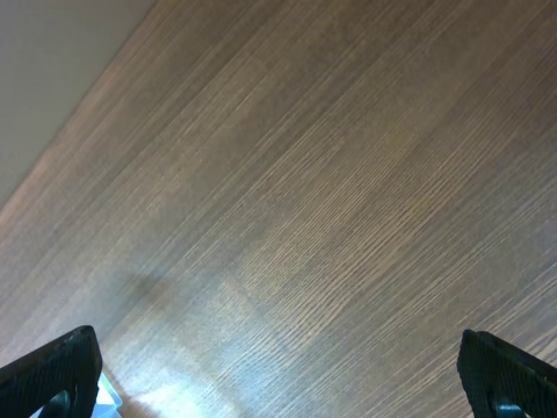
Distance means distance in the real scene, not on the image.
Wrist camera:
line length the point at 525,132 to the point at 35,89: 50 centimeters.
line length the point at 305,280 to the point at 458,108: 20 centimeters.
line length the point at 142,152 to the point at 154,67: 10 centimeters.
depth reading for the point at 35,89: 43 centimeters.
